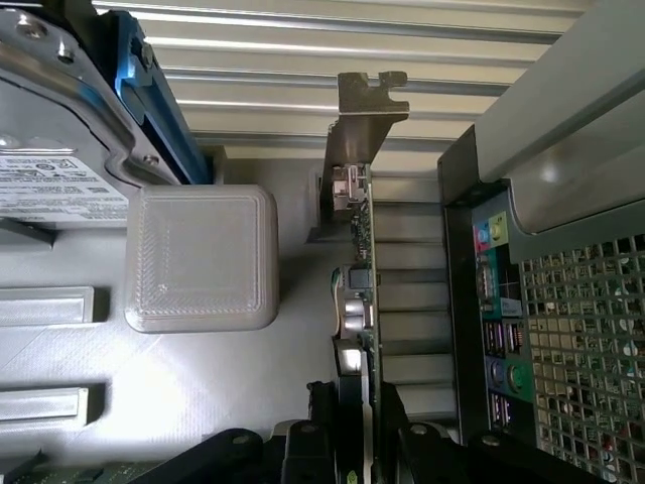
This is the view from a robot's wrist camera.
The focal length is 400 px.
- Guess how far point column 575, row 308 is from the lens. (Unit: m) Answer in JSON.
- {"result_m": 0.143}
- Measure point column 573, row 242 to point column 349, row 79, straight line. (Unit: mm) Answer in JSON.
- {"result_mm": 102}
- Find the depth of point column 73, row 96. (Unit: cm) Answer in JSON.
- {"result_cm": 8.7}
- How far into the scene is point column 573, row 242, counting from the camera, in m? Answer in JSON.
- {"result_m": 0.143}
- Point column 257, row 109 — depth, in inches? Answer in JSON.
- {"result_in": 9.4}
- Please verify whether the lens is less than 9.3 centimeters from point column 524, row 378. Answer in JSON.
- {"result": false}
